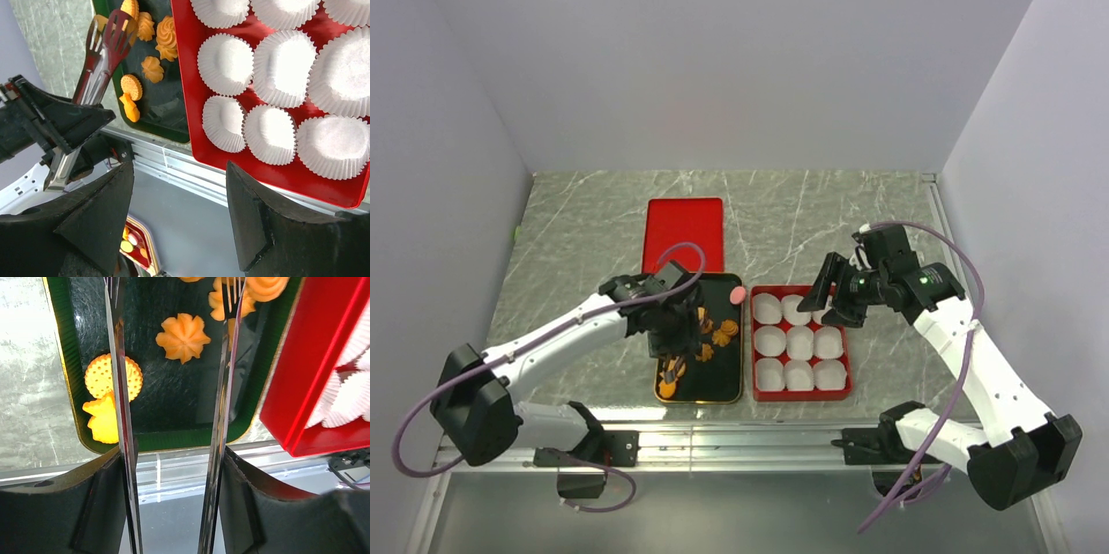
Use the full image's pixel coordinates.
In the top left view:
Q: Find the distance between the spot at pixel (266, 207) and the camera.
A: It's about 0.08 m away.
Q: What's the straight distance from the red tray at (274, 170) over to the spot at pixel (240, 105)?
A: About 0.09 m, straight-line.
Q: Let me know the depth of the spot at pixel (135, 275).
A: I'd say 1.07 m.
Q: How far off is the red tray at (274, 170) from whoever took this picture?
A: Estimated at 0.30 m.
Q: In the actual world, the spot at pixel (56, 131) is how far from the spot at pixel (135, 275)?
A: Roughly 0.99 m.
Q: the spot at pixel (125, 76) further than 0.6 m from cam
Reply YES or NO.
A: NO.
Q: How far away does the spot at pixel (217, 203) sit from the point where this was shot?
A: Estimated at 0.45 m.
